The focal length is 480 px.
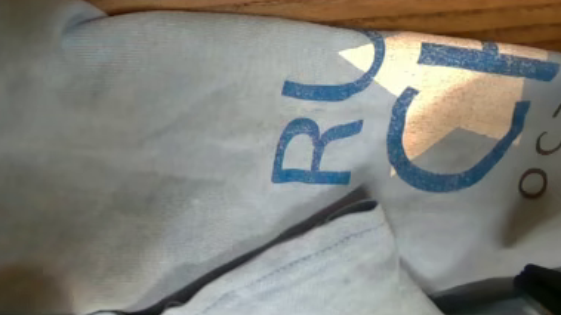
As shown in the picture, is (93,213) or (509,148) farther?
(509,148)

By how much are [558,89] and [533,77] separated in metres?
0.015

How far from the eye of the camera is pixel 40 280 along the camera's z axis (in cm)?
16.6

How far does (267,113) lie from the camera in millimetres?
166

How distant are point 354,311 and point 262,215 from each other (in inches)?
2.36

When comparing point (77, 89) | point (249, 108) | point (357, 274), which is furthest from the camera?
point (357, 274)

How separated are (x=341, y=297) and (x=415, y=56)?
96 millimetres

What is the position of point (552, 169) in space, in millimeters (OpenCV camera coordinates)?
(115, 5, 214)

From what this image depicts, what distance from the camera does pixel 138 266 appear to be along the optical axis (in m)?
0.172

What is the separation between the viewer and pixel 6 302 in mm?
164

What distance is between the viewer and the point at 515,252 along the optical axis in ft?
0.745

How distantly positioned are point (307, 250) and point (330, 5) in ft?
0.285

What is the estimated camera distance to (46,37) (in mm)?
134

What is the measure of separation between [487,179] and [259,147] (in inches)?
3.89

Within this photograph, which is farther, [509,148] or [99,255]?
[509,148]

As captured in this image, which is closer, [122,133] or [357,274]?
[122,133]

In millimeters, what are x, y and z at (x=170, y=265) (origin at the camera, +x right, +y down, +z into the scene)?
(-41, 40, 174)

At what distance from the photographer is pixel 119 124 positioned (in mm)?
152

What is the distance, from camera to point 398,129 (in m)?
0.183

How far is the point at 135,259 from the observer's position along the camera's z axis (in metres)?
0.171

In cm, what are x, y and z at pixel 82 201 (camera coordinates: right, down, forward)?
(-6.9, 1.5, 16.0)

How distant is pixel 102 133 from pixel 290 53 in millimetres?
66

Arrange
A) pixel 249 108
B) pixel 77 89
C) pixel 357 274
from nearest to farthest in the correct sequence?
pixel 77 89
pixel 249 108
pixel 357 274
